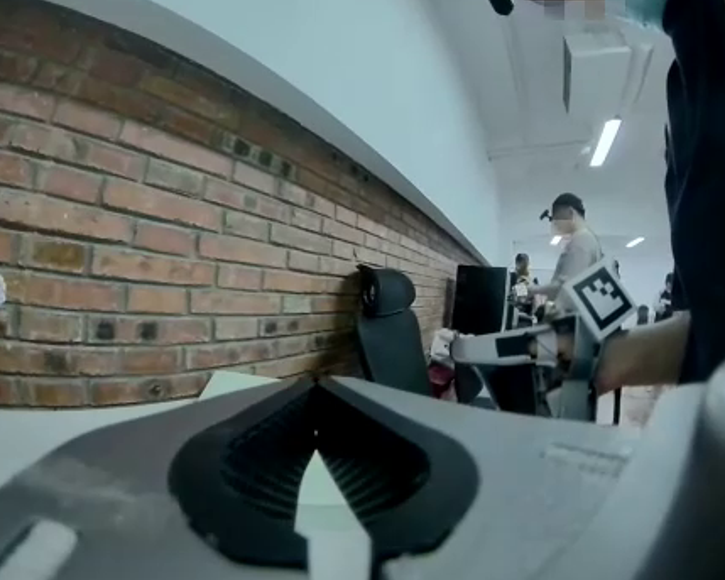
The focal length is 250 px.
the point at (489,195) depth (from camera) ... 283 cm
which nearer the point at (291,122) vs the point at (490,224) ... The point at (291,122)
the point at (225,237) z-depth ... 47 cm
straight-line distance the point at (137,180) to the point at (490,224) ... 335 cm
